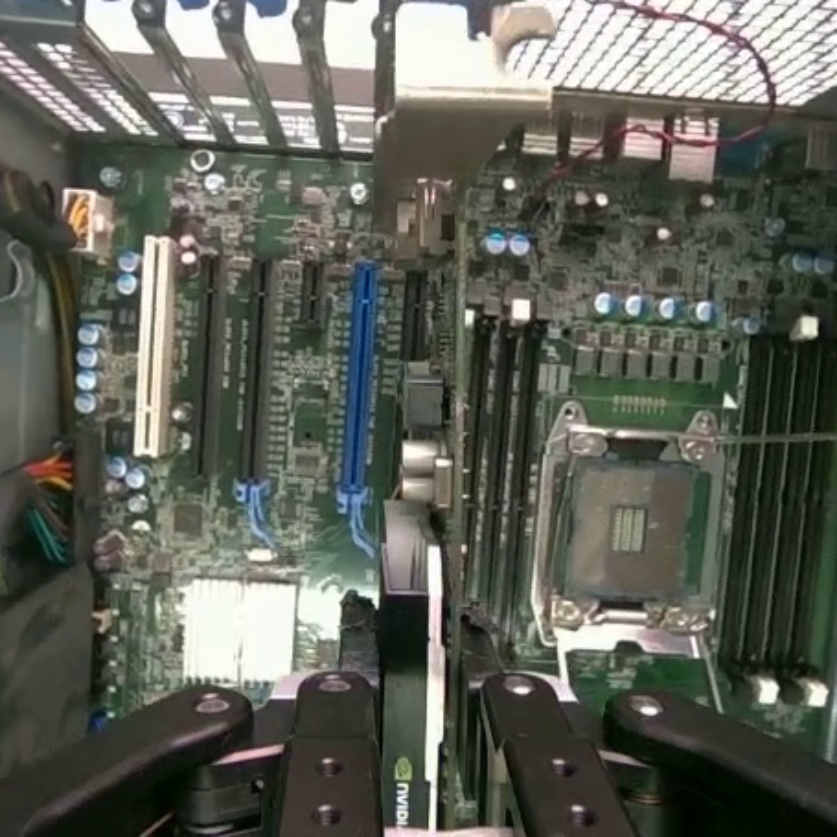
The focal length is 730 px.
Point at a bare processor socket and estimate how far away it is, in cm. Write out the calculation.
Pixel: (631, 534)
Opposite edges: (620, 624), (634, 428)
Size in the image = √((634 − 620)² + (624 − 428)²) = 196 px
Physical size ≈ 8.2 cm
Depth = focal length × physical size ÷ size in the image = 730 × 8.2 ÷ 196 = 30.5 cm
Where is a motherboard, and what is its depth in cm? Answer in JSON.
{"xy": [291, 431], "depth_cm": 29.7}
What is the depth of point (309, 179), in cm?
29.2
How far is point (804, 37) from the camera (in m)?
0.194
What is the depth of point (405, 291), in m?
0.288
